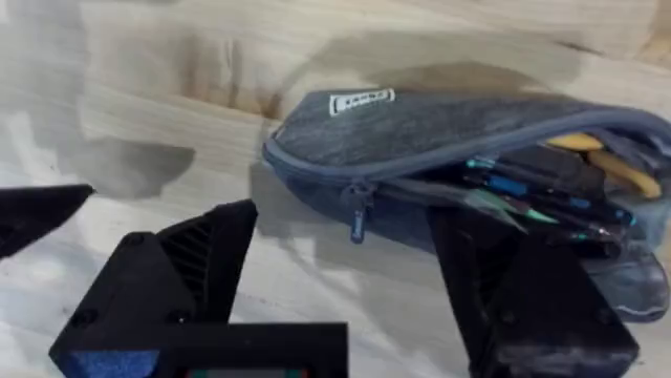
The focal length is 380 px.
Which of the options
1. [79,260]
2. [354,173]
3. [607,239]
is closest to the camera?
[354,173]

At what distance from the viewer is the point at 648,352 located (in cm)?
27.5

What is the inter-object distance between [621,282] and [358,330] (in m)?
0.175

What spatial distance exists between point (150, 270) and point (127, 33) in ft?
0.686

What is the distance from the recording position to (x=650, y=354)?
0.275m

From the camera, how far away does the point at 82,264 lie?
31.1 centimetres

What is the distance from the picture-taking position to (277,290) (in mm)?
297

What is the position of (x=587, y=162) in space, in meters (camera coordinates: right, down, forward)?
(0.147, -0.013, 0.228)

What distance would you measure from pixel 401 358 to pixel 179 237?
21.7 centimetres

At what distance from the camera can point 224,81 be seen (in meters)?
0.265

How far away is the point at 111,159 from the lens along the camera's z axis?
287mm

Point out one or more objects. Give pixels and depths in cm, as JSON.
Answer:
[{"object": "bag", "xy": [440, 137], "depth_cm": 19.7}]

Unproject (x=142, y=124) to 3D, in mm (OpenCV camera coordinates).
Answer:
(-144, -43, 279)

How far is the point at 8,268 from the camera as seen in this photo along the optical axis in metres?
0.320

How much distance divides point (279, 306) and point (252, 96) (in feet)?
0.527

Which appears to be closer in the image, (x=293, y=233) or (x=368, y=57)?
(x=368, y=57)

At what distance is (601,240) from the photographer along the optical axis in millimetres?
233

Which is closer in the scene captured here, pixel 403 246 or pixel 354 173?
pixel 354 173
